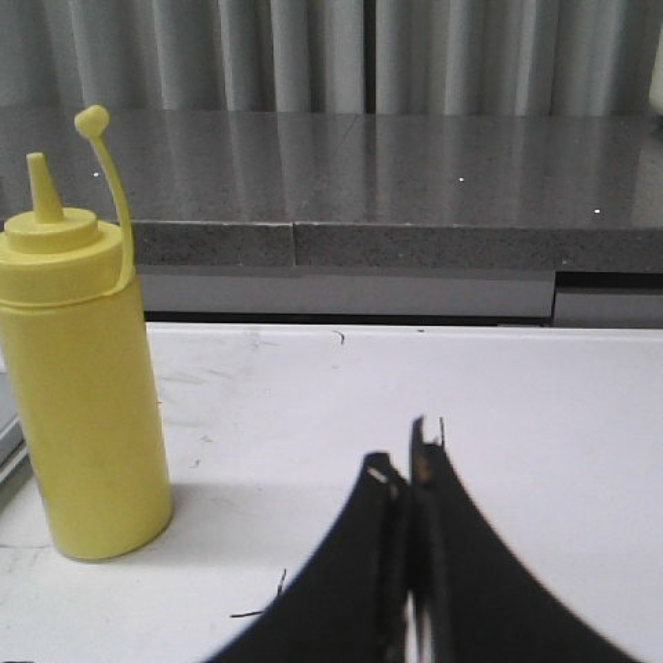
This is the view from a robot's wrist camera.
Should the TCP slide left or right to align with the bottle? left
How much farther forward along the approach axis is the bottle than the fingertips? Report lengths in cm. Leave out the unit. 17.8
